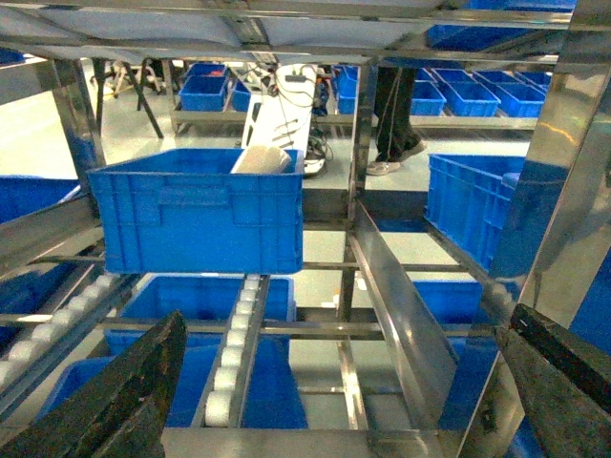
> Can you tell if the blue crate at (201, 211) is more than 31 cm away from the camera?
Yep
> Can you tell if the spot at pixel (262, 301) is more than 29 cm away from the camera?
Yep
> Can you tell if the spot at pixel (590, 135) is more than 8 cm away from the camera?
Yep
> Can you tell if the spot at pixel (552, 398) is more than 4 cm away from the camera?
Yep
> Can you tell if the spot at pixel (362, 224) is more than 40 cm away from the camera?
Yep
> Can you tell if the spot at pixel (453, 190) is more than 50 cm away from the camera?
Yep
